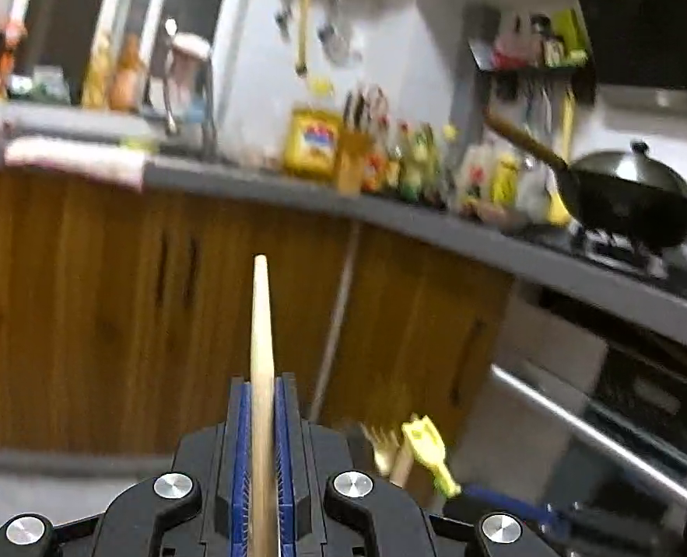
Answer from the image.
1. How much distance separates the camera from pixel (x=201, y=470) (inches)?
About 3.3 in.
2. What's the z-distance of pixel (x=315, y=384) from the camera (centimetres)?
About 119.9 cm.
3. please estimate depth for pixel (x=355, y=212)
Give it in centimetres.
About 106.9 cm.
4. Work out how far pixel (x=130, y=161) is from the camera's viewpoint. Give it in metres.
About 0.808 m.
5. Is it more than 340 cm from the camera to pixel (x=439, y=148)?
No.
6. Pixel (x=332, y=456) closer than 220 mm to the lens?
Yes.
